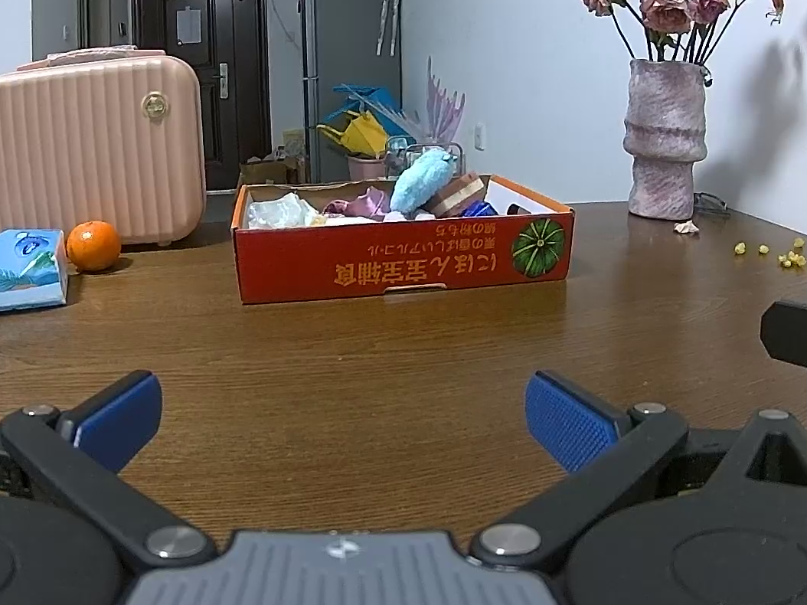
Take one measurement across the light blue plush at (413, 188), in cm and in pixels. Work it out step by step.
Real size: about 8.8 cm
Edges: (392, 210), (450, 153)
Apparent size = sqrt((450 - 392)^2 + (210 - 153)^2) = 81 px
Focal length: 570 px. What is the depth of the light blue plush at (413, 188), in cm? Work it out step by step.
Depth = focal length * real size / apparent size = 570 * 8.8 / 81 = 61.9 cm
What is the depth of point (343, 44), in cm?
314.4
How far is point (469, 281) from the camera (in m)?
0.532
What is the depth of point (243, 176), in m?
4.477
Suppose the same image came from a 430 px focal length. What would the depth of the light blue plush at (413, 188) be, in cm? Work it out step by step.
Depth = focal length * real size / apparent size = 430 * 8.8 / 81 = 46.7 cm
